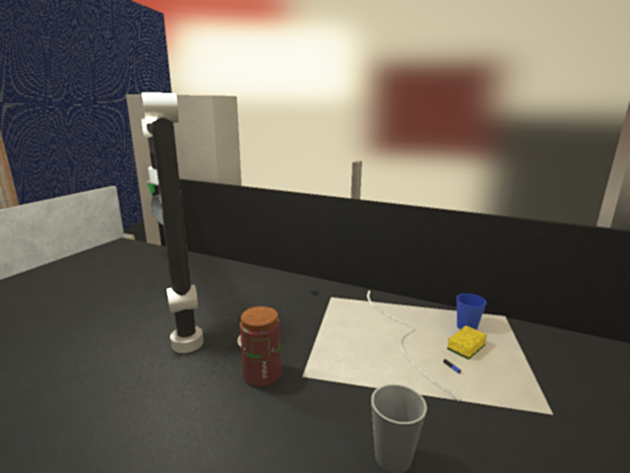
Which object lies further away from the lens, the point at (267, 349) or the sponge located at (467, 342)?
the sponge located at (467, 342)
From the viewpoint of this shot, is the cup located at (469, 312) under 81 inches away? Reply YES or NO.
YES
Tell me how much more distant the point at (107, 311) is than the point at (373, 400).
18.2 inches
